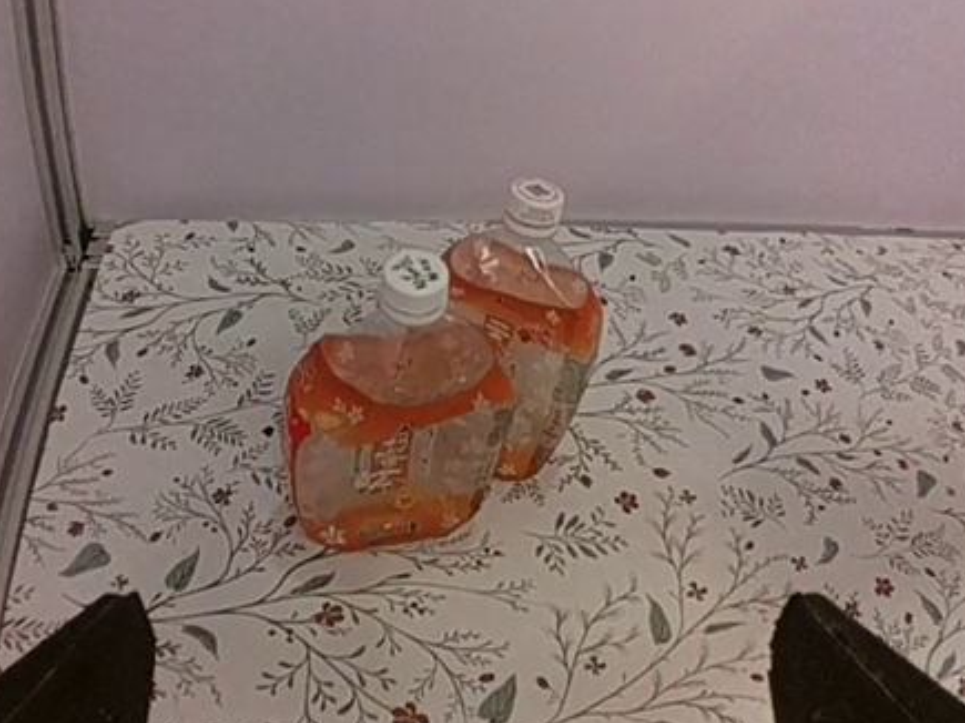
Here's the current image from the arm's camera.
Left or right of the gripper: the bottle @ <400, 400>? left
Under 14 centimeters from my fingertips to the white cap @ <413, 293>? no
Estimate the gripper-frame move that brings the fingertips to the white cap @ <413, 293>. left: 0.8 inches, down: 2.5 inches, forward: 8.8 inches
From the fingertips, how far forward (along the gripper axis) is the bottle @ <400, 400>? 8.8 inches
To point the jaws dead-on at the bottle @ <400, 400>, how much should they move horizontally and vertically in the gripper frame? left: 1.1 inches, down: 4.7 inches
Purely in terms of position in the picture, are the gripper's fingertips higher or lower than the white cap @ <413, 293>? lower
